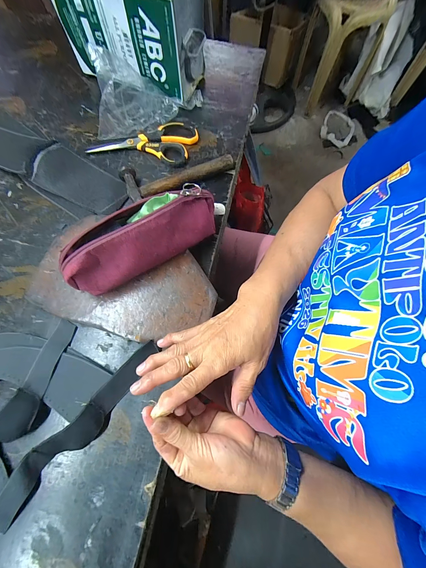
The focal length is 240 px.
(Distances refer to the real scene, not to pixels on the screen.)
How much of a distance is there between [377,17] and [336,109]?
1.173 ft

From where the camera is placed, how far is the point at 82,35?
45.5cm

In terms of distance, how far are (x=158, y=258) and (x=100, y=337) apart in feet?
0.479

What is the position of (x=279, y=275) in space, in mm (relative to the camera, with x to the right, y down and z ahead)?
(76, -7, 274)

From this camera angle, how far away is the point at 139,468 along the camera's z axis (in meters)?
0.284

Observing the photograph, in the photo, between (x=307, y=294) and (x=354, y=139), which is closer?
(x=307, y=294)

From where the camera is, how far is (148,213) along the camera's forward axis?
0.306 meters

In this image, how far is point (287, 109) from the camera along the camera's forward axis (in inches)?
54.97

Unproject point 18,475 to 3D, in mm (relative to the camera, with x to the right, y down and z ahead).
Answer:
(-230, 228, 266)

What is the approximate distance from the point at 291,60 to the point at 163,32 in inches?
47.26

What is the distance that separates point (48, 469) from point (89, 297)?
223 millimetres

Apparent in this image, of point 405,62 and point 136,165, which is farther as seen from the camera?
point 405,62

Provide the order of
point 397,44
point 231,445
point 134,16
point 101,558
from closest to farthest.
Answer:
point 231,445
point 101,558
point 134,16
point 397,44

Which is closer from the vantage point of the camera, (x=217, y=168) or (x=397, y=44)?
(x=217, y=168)

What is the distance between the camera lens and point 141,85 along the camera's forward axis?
0.438 meters

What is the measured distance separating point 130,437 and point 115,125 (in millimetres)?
497

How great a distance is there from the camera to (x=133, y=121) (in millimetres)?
446

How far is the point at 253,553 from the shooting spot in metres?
0.407

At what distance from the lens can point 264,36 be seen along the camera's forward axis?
3.836 ft

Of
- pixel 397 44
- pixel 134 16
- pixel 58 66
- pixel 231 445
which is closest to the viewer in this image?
pixel 231 445

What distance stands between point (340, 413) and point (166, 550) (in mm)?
1145

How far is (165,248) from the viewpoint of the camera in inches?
13.01

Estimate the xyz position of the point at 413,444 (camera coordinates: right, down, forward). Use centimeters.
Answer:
(12.4, 10.0, 14.1)
